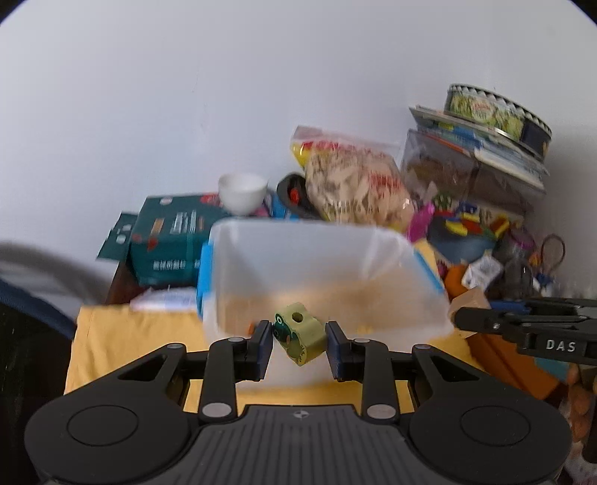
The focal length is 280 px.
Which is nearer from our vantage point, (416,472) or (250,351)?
(416,472)

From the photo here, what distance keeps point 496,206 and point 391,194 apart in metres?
0.281

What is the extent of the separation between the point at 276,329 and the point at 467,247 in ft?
1.791

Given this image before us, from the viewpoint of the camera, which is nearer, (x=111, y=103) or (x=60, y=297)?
(x=111, y=103)

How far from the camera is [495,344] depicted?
15.16 inches

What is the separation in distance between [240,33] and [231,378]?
1.957ft

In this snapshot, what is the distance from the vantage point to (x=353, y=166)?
524 mm

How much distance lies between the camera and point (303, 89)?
0.510 meters

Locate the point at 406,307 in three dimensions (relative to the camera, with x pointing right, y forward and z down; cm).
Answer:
(15.4, 36.7, 5.8)

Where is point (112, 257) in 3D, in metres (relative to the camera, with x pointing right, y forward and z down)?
(-0.326, 0.420, -0.014)

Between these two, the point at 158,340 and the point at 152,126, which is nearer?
the point at 158,340

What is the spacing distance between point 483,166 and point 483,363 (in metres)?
0.356

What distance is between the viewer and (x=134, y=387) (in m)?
0.063

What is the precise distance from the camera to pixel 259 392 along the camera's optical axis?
1.044 ft

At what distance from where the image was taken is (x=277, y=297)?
43.5cm

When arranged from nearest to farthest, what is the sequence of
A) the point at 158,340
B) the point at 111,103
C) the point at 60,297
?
the point at 158,340
the point at 111,103
the point at 60,297

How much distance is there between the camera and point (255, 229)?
1.162 ft

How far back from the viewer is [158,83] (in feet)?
1.380

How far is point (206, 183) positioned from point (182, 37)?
0.337 m

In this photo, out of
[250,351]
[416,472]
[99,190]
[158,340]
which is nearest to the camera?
[416,472]

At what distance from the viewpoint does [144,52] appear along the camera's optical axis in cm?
36.6

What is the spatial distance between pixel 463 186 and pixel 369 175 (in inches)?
7.52

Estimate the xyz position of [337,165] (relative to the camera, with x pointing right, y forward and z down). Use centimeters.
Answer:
(8.4, 53.4, -20.1)
